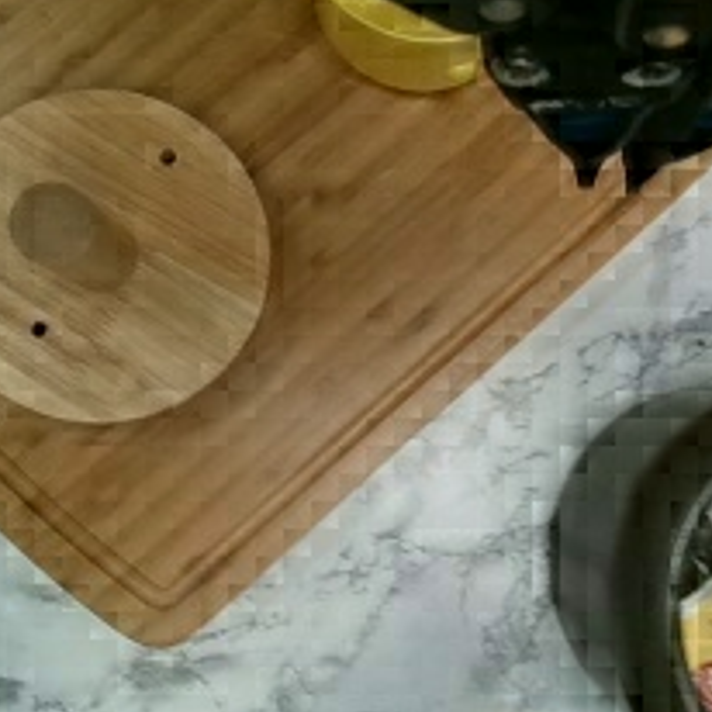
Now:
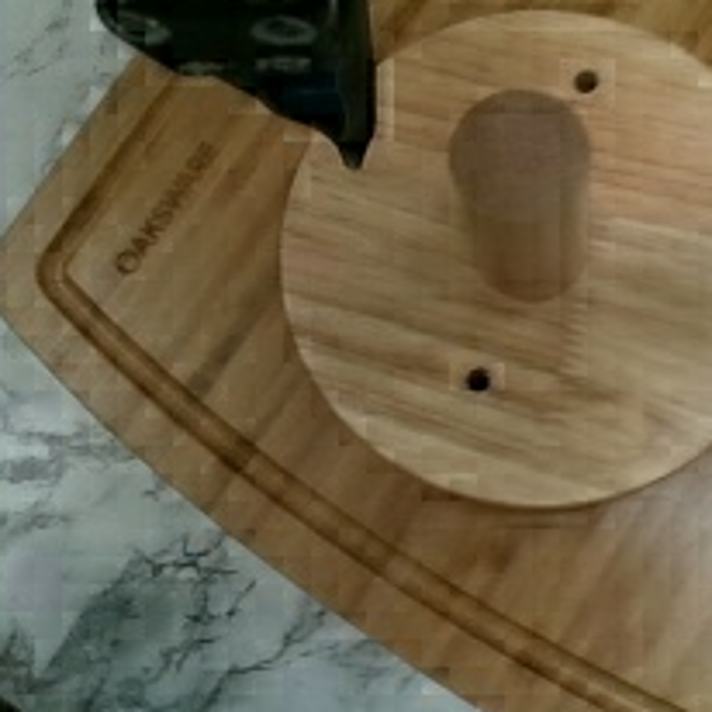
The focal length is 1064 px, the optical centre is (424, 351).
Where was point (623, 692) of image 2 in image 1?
[84, 536]
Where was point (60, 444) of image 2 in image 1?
out of view
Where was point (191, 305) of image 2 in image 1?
out of view
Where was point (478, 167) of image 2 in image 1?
[24, 225]
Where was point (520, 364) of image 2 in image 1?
[68, 327]
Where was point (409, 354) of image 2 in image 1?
[0, 301]
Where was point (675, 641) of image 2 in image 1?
[126, 514]
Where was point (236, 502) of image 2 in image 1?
out of view
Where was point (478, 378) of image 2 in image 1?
[39, 328]
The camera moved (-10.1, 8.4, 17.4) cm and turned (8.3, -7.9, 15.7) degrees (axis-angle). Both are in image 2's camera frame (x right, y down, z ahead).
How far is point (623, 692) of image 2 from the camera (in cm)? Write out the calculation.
Match in image 1: (84, 536)
Lens distortion: small
Corrected for the turn = (84, 536) rotated by (-8.3, 7.9, -15.7) degrees = (311, 758)
Shift in x = 311 - 623 = -312 px
Pixels from centre = 311 - 424 = -113 px
Depth = (focal length * move right - pixels from centre * move ahead) / shift = (1064 * (-10.1) - (-113) * 17.4) / (-312) = (-10746.4 - (-1966.2)) / (-312) = -8780.2 / (-312) = 28.1 cm
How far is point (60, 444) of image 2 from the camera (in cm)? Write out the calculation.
Match in image 1: out of view, so can't triangulate
Depth ~ 34.5 cm
